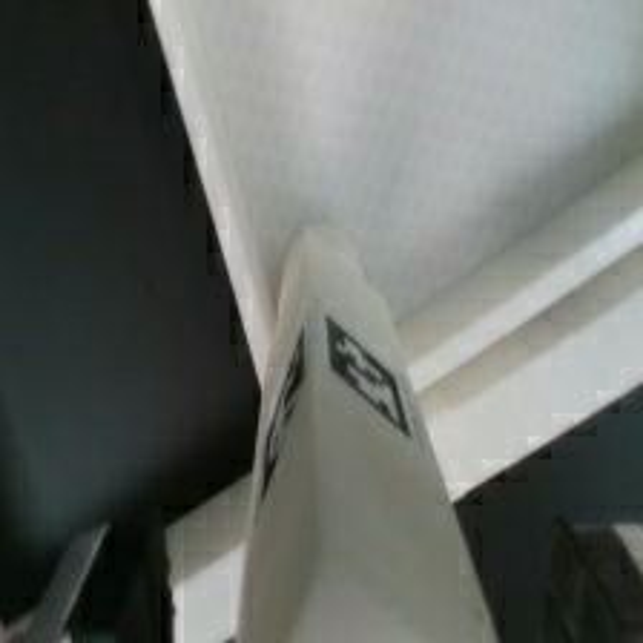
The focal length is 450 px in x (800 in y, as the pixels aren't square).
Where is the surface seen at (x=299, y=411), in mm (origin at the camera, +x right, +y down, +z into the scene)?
(-5, 10, 86)

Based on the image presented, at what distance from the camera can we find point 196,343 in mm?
186

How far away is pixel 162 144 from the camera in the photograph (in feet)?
0.561

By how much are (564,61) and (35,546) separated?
24.3 cm

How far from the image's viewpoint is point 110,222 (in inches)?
6.90

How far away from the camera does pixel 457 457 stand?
17.1 centimetres

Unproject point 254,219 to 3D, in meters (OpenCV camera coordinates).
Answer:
(-0.028, -0.021, 0.174)

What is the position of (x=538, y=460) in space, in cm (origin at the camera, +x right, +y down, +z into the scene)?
(9.4, 3.6, 20.3)

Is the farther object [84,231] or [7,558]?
[7,558]

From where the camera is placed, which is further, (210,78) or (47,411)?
(47,411)

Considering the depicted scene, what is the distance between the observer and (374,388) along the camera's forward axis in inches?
4.01

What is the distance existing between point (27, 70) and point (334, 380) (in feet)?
0.469

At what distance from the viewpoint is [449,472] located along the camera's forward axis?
6.75 inches

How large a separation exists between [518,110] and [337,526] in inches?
5.64

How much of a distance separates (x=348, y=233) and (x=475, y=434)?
0.064m

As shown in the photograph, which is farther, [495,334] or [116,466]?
[116,466]

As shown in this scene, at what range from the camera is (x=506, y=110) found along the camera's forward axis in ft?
0.559

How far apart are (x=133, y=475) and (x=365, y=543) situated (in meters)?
0.161

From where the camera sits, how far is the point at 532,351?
6.55 inches

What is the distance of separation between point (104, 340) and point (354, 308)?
110mm

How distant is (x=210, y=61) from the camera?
6.39 inches
